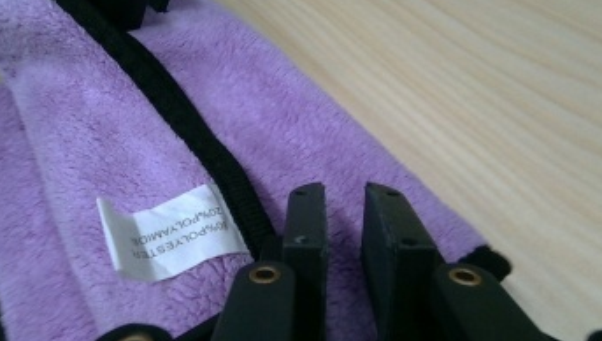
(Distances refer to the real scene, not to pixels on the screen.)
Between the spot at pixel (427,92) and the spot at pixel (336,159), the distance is 7.2 cm.
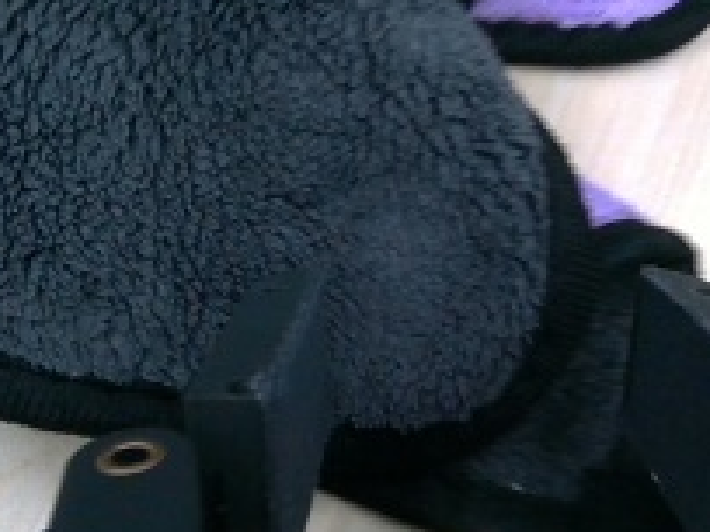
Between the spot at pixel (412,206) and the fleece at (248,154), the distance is 2.5 cm.
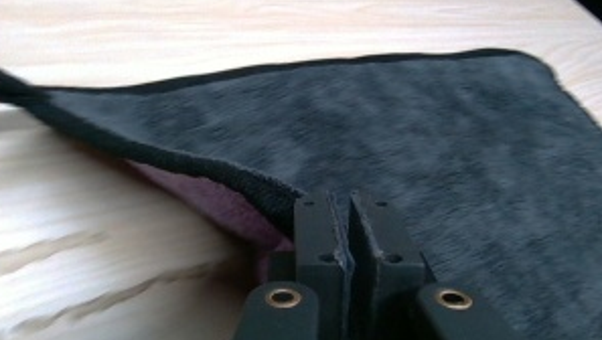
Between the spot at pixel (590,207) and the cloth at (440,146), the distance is 11.1 cm.
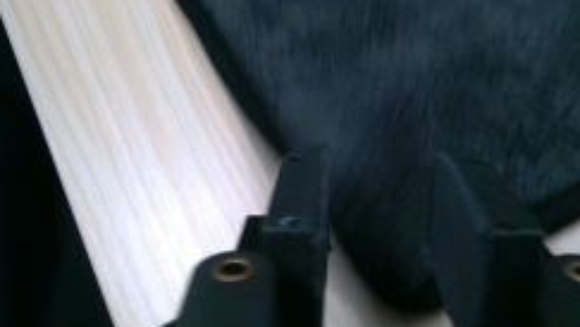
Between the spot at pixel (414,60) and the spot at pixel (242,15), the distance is 6.4 cm.
